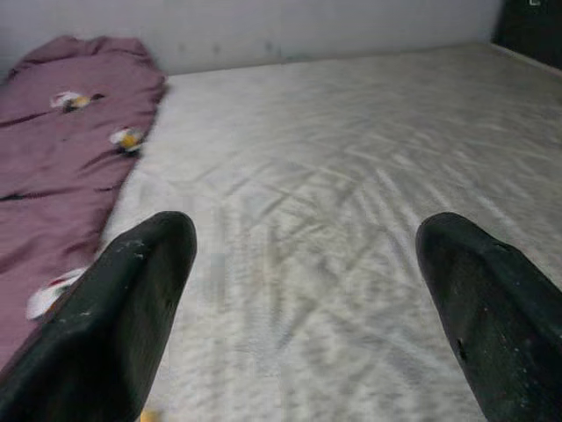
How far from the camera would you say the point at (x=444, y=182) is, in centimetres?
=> 67.3
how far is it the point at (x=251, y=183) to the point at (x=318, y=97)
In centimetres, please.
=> 43.8
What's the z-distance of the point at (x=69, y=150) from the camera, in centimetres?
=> 79.7
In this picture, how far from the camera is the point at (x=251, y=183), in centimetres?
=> 70.8
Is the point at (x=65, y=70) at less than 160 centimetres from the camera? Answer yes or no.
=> yes
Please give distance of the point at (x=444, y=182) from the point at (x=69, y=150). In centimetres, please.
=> 79.7
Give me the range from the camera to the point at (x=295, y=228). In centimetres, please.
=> 60.0
